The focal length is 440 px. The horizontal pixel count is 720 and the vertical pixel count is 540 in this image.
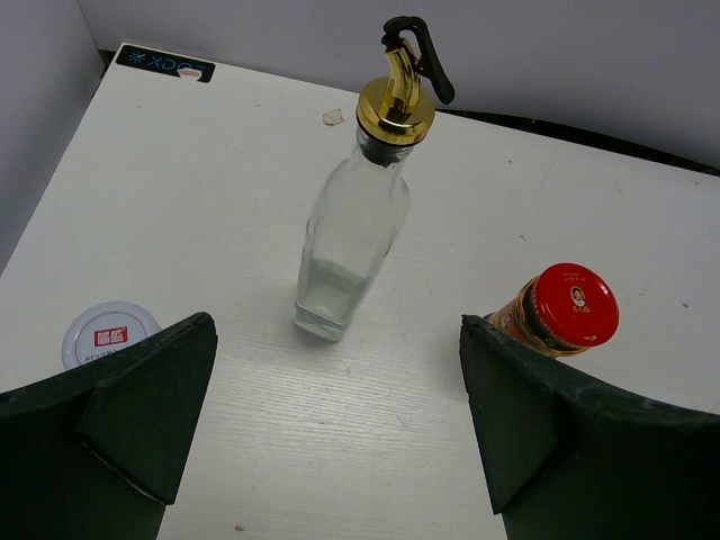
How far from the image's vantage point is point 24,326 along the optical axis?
1.230ft

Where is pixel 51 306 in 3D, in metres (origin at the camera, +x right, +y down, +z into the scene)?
(-0.265, 0.029, 0.386)

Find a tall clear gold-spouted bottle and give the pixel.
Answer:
(350, 241)

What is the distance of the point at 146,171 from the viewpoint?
460 millimetres

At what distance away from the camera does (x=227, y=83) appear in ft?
1.739

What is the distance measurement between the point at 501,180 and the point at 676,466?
1.731 feet

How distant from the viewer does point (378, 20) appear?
19.45 inches

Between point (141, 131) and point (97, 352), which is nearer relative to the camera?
point (97, 352)

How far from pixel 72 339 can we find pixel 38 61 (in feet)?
1.096

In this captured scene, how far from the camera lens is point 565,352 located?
1.074 ft

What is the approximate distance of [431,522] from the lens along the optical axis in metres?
0.365

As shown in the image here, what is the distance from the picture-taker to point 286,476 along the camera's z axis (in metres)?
0.361

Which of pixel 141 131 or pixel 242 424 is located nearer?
pixel 242 424

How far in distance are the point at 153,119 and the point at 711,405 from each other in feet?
2.213

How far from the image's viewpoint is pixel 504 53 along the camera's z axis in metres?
0.523

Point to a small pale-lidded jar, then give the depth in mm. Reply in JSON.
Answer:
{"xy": [108, 333], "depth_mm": 294}

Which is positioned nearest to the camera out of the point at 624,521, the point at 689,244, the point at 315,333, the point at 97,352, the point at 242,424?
the point at 624,521

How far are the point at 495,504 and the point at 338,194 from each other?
176 millimetres

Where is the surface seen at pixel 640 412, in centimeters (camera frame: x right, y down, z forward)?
(4.4, 2.1, 6.6)
